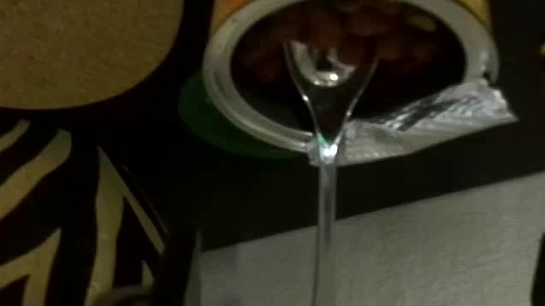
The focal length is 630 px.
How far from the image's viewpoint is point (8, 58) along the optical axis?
0.276 meters

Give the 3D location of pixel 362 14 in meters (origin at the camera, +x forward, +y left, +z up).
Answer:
(0.185, -0.026, 0.040)

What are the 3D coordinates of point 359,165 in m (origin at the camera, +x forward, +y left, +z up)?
(0.354, -0.048, -0.007)

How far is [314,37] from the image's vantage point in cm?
19.1

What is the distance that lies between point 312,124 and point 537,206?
19.0 centimetres

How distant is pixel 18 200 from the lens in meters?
0.270

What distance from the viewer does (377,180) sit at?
370mm

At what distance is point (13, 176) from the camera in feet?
0.926

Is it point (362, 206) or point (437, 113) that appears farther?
point (362, 206)

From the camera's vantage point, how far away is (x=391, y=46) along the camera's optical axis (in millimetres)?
198

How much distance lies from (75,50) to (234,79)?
0.336 feet

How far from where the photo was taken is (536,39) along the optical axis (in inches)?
10.14

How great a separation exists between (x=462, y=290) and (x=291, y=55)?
208 millimetres

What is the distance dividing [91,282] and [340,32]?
0.487 ft

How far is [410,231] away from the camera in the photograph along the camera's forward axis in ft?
1.266

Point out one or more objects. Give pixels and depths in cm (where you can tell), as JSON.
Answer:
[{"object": "wall", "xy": [462, 255], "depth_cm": 35.9}, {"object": "metal spoon", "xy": [325, 211]}]

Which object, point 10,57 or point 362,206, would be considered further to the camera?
point 362,206

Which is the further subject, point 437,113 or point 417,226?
point 417,226
